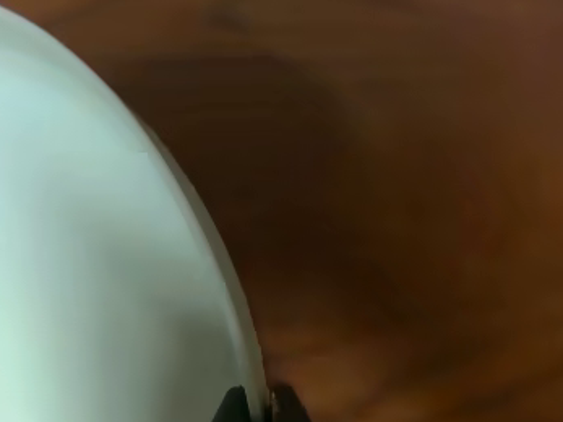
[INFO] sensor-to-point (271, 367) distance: 25.3 cm
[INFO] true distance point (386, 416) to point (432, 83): 18.4 cm
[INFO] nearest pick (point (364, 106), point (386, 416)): point (386, 416)
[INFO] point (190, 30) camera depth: 31.8 cm
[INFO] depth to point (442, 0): 32.9 cm
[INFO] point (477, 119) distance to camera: 30.2 cm
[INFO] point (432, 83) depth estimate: 30.9 cm
